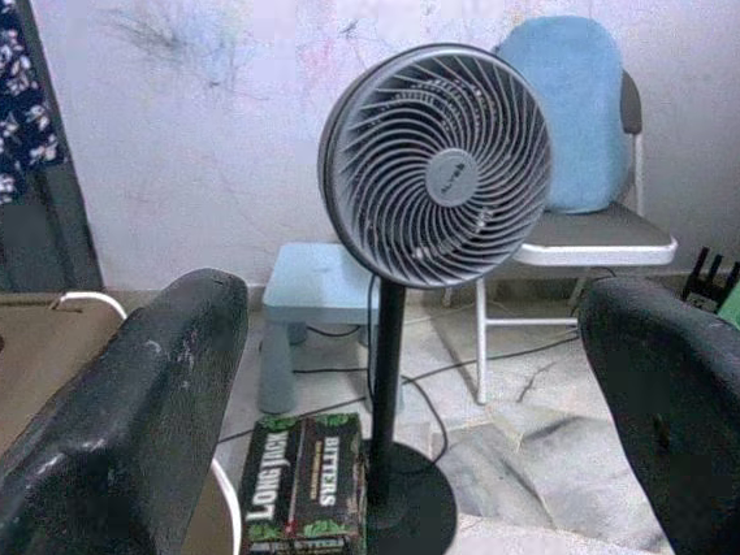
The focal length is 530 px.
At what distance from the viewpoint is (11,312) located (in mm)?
267

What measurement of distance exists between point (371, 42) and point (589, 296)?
4.027ft

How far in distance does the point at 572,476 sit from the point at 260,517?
61.6 centimetres

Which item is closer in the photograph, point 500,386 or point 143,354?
point 143,354

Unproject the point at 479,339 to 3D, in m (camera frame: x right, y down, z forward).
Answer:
(0.246, 0.141, 1.186)

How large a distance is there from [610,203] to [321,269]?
0.703 metres

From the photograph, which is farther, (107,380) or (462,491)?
(462,491)

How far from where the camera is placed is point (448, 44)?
0.531 meters

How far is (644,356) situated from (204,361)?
0.212ft

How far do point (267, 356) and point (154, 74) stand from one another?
67.4 cm

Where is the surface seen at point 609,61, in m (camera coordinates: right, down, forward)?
(0.552, -0.498, 1.188)

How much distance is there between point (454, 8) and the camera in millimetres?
1191

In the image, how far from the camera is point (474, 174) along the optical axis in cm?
56.1

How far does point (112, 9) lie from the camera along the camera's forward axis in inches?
43.39

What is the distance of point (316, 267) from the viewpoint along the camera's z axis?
3.791ft

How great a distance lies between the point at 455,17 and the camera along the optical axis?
3.935 feet

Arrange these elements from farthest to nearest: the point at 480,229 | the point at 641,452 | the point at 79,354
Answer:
1. the point at 480,229
2. the point at 79,354
3. the point at 641,452

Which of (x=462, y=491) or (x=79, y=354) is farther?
(x=462, y=491)

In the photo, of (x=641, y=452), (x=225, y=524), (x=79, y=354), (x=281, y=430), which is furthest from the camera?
(x=281, y=430)

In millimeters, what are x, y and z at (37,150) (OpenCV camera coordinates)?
(-591, -226, 941)

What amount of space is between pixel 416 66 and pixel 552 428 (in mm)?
891

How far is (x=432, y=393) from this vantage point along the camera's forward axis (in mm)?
1211

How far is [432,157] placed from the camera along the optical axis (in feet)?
1.789
